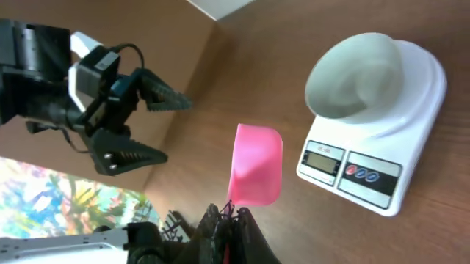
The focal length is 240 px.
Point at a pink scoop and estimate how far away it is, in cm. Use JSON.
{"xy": [255, 183], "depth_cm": 10.4}
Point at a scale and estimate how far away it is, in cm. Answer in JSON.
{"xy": [360, 157], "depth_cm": 31.2}
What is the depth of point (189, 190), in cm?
68.4
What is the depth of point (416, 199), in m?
0.267
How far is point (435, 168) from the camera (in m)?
0.264
